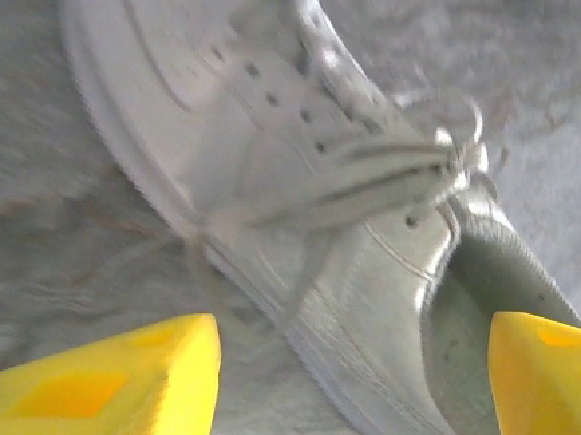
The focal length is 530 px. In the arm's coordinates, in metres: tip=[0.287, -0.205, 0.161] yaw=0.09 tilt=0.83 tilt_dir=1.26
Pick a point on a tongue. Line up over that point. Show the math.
Tongue: pixel (441, 150)
Going straight down, the gripper lands at: (220, 322)
Gap right in the picture ≈ 0.046 m
Gap up in the picture ≈ 0.052 m
Picture right, in the arm's axes = (cos(yaw), sin(yaw)) = (cos(0.09), sin(0.09)) = (0.996, 0.090)
Picture up, in the arm's axes = (-sin(yaw), cos(yaw)) = (-0.090, 0.996)
Move = gap right × picture right + gap up × picture up = 0.046 × (0.996, 0.090) + 0.052 × (-0.090, 0.996) = (0.041, 0.056) m
Goal = tip + move = (0.287, -0.205) + (0.041, 0.056) = (0.328, -0.149) m
Distance to move = √(0.041² + 0.056²) = 0.069 m
Lined up already (within 0.02 m)? 0.069 ≥ 0.02, so no
